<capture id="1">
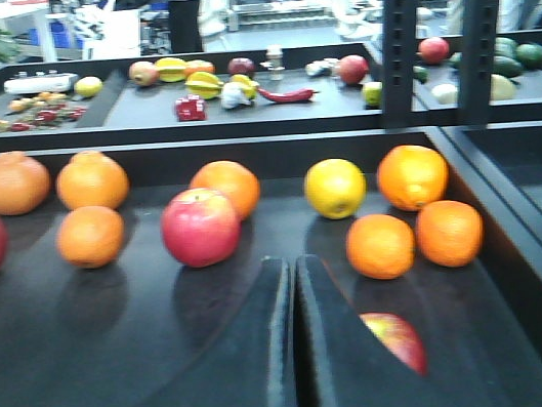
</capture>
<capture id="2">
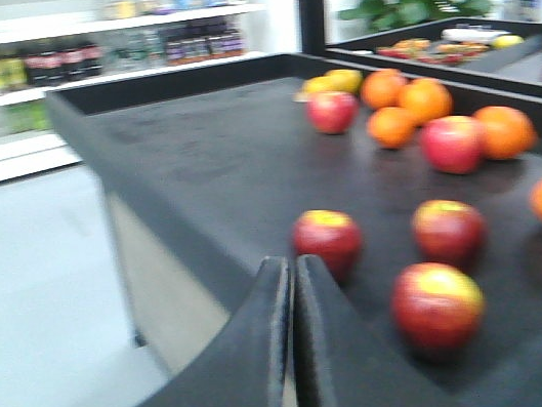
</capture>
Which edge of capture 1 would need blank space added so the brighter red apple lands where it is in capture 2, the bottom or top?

bottom

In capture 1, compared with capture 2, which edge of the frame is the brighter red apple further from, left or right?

right

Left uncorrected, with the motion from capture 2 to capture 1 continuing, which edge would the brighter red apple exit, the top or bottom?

bottom

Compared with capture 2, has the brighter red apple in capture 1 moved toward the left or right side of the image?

left

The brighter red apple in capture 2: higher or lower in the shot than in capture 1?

higher

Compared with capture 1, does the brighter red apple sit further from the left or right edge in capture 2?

left

